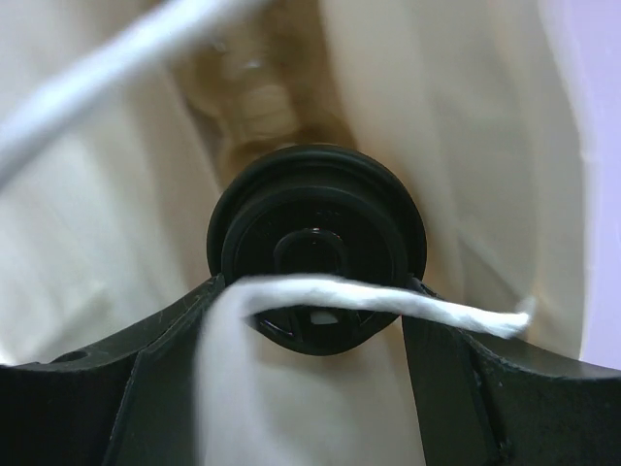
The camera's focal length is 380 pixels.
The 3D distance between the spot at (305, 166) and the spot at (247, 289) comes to 2.0 inches.
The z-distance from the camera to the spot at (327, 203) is 5.2 inches.
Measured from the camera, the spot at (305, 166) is 5.5 inches away.
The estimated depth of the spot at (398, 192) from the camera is 5.5 inches.
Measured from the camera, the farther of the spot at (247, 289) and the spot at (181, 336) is the spot at (247, 289).
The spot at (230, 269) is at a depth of 5.6 inches.
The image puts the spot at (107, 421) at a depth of 2.5 inches.
